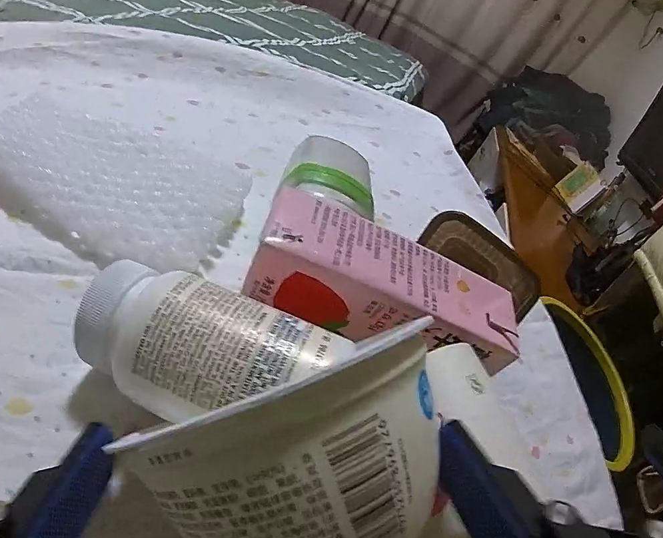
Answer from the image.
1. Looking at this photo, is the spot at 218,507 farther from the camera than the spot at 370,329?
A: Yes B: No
B
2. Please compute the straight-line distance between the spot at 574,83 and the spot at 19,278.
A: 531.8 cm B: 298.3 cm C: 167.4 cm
B
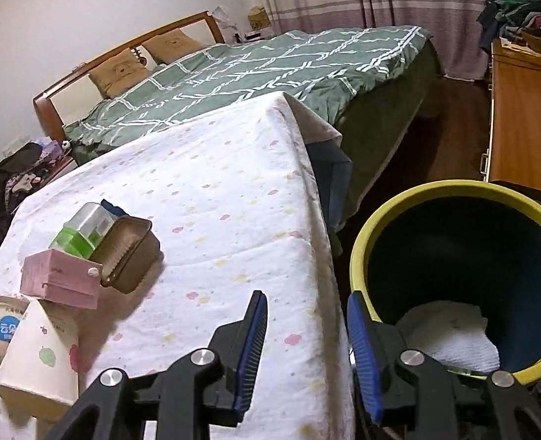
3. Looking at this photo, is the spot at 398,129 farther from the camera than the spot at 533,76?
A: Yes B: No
A
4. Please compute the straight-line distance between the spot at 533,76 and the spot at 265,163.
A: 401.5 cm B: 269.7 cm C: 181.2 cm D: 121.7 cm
D
